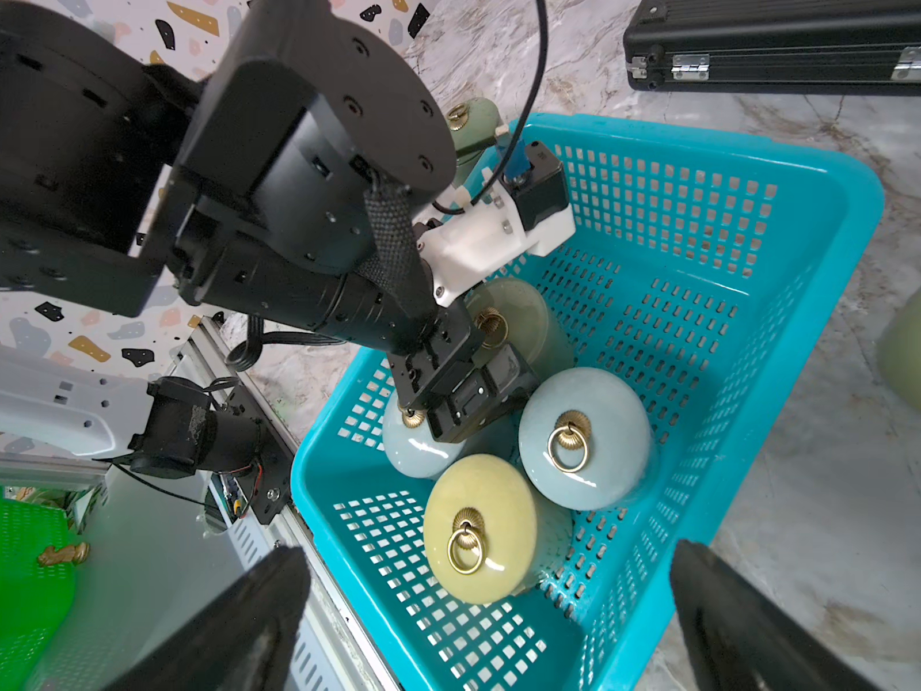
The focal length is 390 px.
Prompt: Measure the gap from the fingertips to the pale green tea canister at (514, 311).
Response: Roughly 20.1 cm.

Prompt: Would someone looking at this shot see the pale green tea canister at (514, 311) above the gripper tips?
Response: Yes.

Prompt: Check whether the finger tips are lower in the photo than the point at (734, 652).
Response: No.

